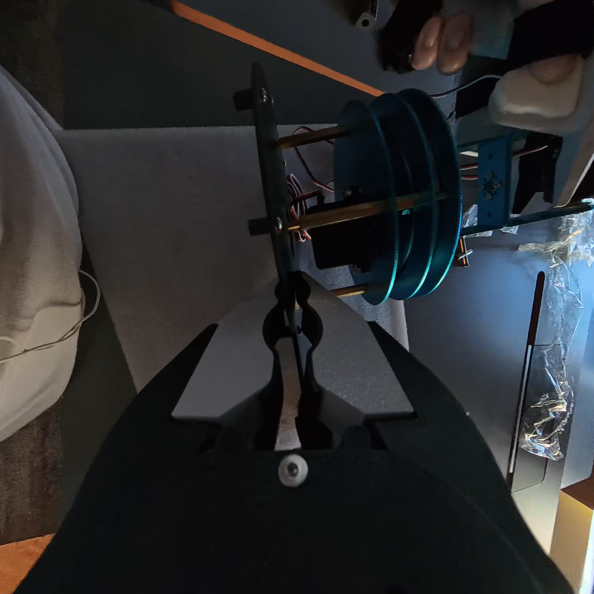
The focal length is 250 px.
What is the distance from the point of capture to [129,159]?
0.621 ft

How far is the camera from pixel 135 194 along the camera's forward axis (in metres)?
0.193

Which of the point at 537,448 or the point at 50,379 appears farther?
the point at 537,448

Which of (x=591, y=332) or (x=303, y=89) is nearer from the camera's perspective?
(x=303, y=89)

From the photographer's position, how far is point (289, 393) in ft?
0.836

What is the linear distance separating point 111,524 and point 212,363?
4.0 cm

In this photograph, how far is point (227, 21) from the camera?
50.9 centimetres

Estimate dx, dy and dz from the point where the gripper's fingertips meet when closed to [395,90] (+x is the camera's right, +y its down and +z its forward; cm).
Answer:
(26.4, -53.4, 50.8)

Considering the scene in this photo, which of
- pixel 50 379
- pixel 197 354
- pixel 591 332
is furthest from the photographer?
pixel 591 332

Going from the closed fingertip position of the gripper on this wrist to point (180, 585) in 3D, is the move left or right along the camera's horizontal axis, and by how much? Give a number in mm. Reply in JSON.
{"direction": "left", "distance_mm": 16}

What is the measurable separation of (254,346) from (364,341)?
0.038 m

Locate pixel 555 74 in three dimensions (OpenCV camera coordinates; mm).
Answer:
(135, -116, 130)

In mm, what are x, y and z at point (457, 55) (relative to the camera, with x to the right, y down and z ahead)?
(98, -148, 153)

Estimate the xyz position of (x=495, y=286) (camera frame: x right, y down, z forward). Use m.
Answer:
(0.282, -0.015, 0.354)

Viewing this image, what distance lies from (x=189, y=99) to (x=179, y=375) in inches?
8.93

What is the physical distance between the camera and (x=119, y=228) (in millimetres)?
191

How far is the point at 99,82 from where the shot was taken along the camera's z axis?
180mm

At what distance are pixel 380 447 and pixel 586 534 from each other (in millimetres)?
4034

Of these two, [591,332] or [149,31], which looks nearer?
[149,31]

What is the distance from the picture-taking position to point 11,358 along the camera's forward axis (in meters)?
0.156

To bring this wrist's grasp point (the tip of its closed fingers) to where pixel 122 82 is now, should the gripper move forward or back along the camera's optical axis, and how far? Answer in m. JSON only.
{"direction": "forward", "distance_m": 0.031}

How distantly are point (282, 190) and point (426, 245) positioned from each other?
7.2cm

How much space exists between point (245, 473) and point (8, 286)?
18.7 cm

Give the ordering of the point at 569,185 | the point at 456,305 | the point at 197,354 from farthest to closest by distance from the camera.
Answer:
the point at 456,305 → the point at 569,185 → the point at 197,354

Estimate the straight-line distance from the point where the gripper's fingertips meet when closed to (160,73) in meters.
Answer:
0.193

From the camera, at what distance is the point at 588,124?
0.132 metres

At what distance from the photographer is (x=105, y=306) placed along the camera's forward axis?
0.638 feet
